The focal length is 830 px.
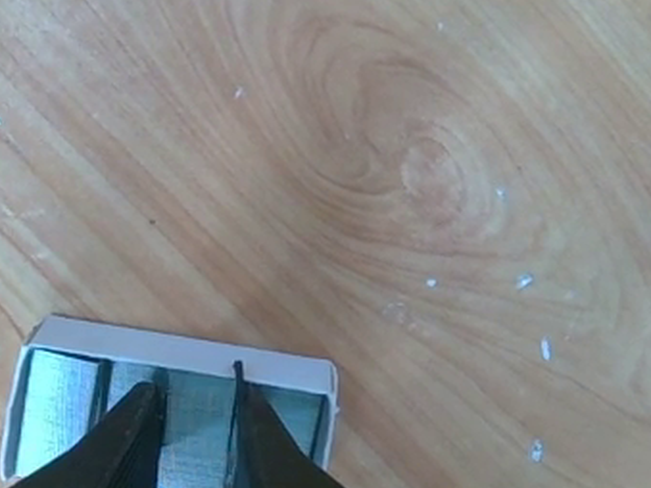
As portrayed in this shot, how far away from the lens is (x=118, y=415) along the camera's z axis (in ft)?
0.395

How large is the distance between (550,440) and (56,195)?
0.103m

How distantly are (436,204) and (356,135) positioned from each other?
19 mm

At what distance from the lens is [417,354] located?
0.508 ft

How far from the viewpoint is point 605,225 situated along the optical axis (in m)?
0.149

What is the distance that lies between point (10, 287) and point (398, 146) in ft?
0.246

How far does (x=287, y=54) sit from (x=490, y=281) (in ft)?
0.176

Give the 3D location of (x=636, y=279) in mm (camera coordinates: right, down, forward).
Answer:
(54, 7, 152)

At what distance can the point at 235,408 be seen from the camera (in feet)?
0.467

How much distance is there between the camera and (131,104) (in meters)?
0.140

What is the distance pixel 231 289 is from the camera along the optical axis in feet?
0.493

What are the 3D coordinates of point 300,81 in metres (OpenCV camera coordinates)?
(-0.005, -0.027, 0.140)

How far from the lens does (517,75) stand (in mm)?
141

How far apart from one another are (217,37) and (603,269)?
0.078 meters

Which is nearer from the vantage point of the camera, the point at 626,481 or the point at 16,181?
the point at 16,181

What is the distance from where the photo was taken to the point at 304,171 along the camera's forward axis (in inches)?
5.69

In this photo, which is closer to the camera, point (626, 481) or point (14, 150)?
point (14, 150)

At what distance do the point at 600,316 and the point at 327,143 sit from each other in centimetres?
5.8

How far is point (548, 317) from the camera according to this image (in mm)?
154

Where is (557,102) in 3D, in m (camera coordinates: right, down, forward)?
(0.038, -0.023, 0.143)
